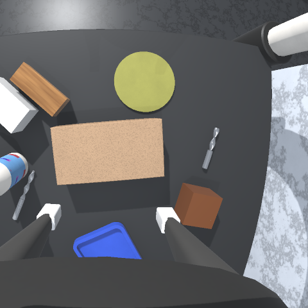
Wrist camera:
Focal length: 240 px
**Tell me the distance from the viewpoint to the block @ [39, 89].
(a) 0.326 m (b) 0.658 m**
a

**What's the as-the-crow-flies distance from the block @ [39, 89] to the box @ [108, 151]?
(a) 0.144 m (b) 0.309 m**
a

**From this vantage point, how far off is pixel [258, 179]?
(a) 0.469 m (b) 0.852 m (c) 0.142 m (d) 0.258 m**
a

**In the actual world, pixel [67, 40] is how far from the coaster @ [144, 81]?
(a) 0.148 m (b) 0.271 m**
a

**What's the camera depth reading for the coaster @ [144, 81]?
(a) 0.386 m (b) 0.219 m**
a

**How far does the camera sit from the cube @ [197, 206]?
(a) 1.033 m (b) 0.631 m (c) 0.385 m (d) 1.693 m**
c

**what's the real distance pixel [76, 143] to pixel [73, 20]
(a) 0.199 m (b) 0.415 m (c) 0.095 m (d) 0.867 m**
d

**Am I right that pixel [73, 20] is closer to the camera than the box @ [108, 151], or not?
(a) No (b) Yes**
a

